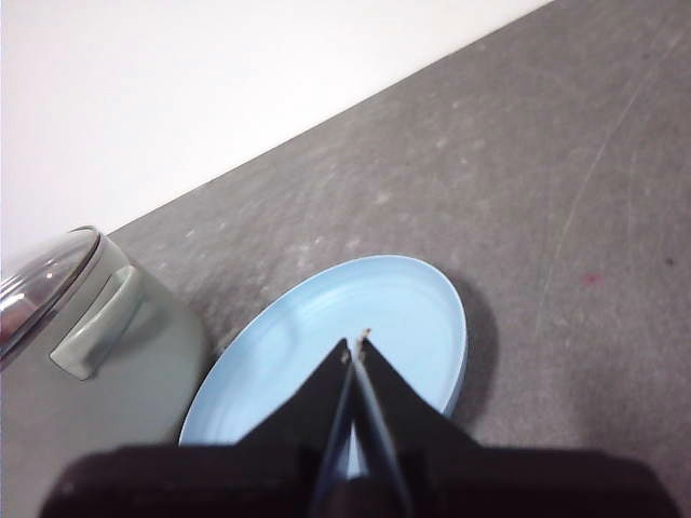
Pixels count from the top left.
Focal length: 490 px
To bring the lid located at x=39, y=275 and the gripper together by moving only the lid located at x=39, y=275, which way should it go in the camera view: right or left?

right

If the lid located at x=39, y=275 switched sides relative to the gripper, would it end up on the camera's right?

yes

